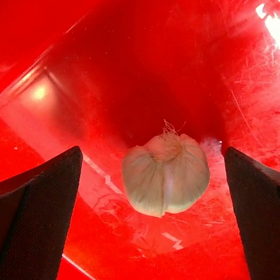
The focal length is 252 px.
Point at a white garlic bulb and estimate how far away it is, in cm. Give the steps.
Location: (166, 173)
Edges: (143, 145), (189, 207)
Size in the image = sqrt((189 - 143)^2 + (207 - 145)^2) = 77 px
True size ≈ 4.3 cm
Distance = focal length * true size / size in the image = 252 * 4.3 / 77 = 14.1 cm
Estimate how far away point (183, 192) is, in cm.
13.1
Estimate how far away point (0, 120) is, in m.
0.15
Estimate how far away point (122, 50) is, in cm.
12.3
